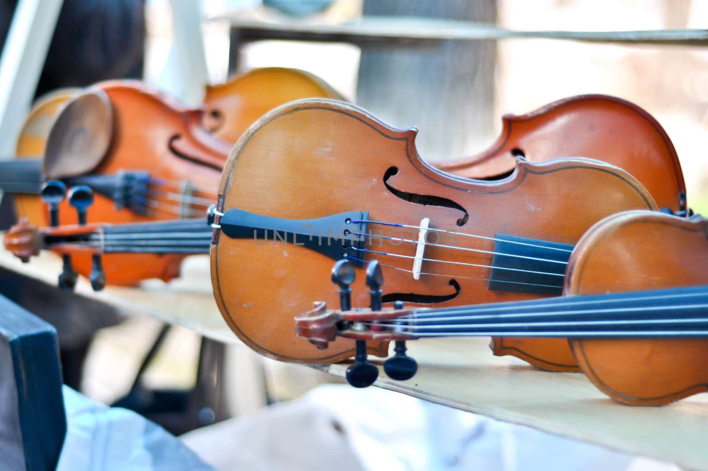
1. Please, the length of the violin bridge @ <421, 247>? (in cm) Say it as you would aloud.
Five centimetres.
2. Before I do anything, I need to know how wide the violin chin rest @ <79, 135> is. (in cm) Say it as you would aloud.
Seven centimetres.
